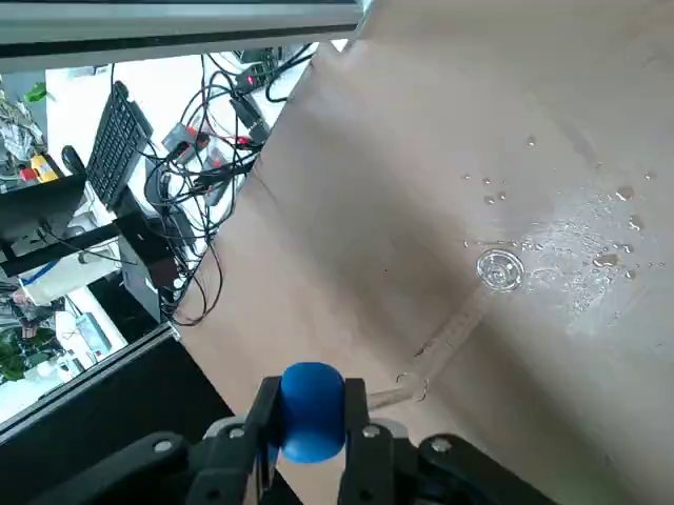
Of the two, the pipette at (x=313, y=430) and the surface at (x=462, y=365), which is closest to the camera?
pipette at (x=313, y=430)
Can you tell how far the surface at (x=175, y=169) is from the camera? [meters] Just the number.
0.871
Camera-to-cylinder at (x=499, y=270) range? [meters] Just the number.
0.528
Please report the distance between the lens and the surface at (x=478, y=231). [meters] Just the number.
0.523
